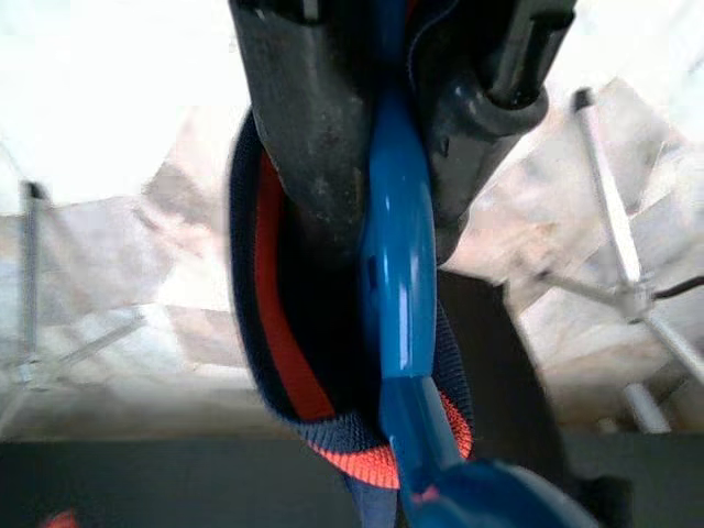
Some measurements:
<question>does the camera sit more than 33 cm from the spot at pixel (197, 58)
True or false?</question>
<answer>true</answer>
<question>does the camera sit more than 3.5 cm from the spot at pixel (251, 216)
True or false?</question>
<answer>true</answer>
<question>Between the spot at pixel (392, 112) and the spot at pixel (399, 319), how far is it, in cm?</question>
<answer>Roughly 3.0 cm.</answer>
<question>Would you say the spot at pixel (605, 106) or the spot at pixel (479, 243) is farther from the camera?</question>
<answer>The spot at pixel (479, 243), it's more distant.</answer>
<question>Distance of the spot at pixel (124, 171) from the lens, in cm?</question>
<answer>It's 85.8 cm away.</answer>
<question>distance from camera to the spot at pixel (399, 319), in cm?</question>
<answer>It's roughly 6.6 cm from the lens.</answer>
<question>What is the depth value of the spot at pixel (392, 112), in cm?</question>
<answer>About 6.1 cm from the camera.</answer>
